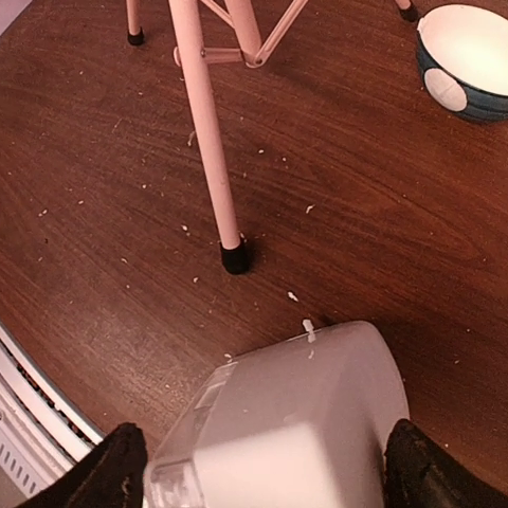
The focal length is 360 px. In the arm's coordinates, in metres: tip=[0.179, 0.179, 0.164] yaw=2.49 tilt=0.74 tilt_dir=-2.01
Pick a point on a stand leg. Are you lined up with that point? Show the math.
Stand leg: at (195, 66)
Going straight down, the gripper lands at: (307, 394)
Offset right in the image ≈ -0.035 m
Offset up in the image ≈ 0.163 m
Image right, in the arm's axes = (cos(yaw), sin(yaw)) = (cos(2.49), sin(2.49)) = (-0.795, 0.606)
Image up, in the arm's axes = (-sin(yaw), cos(yaw)) = (-0.606, -0.795)
Move = offset right · image right + offset up · image up = -0.035 · (-0.795, 0.606) + 0.163 · (-0.606, -0.795) = (-0.071, -0.151) m
Goal = tip + move = (0.179, 0.179) + (-0.071, -0.151) = (0.108, 0.028) m
Length of the move = √((-0.071)² + (-0.151)²) = 0.167 m
Lined up (within 0.02 m)? 0.167 ≥ 0.02, so no
